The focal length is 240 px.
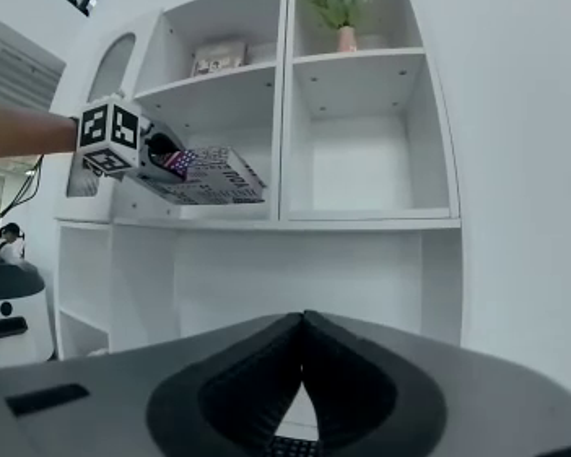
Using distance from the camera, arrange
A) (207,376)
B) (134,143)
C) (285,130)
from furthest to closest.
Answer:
1. (285,130)
2. (134,143)
3. (207,376)

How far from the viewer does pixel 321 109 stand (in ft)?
1.86

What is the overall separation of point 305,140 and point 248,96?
177mm

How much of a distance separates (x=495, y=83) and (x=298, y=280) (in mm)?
731

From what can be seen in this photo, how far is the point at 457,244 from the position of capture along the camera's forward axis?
329 mm

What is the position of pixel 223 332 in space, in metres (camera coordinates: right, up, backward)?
(-0.025, -0.042, -0.095)

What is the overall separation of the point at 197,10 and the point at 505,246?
3.320 ft

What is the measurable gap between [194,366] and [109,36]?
101.3 centimetres

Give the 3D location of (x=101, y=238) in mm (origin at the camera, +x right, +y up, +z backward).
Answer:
(-489, -38, -581)

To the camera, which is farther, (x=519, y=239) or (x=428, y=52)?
(x=519, y=239)

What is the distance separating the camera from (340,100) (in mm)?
515

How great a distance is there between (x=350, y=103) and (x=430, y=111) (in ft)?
0.72

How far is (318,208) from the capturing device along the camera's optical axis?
614 millimetres

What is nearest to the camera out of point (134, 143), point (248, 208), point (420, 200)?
point (134, 143)

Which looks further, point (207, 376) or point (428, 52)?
point (428, 52)

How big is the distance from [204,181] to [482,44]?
0.81m

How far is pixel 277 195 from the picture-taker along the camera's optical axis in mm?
400

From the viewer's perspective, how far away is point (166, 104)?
1.820 feet

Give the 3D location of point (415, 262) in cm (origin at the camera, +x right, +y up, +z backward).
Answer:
(30.8, -8.8, -54.2)

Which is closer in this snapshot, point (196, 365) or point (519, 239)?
point (196, 365)

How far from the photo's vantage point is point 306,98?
51.8cm

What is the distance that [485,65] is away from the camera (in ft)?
1.44

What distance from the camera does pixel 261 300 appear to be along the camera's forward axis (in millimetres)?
647
